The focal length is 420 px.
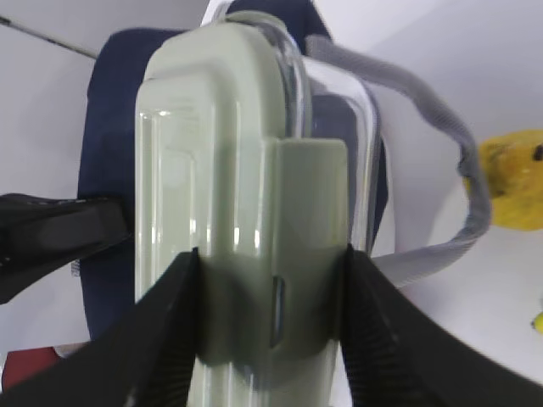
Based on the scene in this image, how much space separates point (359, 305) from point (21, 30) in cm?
88.3

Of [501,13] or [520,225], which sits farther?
[501,13]

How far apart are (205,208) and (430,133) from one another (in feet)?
1.04

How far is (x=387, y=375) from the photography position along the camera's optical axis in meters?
0.07

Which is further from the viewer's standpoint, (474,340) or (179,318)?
(474,340)

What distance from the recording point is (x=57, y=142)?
848mm

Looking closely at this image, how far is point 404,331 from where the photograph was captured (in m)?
0.08

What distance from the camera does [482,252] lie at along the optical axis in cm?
33.1

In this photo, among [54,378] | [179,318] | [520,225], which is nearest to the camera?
[54,378]

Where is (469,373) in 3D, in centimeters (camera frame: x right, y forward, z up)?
(3.0, 6.3, -2.8)

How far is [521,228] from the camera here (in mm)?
288

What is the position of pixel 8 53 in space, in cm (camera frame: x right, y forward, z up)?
(-47.7, 75.6, 24.2)

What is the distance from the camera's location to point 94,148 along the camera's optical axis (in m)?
0.27

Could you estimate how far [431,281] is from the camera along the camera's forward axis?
0.35 m

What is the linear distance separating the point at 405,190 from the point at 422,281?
0.270 feet

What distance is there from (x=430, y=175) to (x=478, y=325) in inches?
5.01

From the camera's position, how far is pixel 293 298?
0.326 ft

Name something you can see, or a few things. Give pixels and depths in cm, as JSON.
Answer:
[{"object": "lunch box", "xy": [247, 170], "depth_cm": 9.9}]
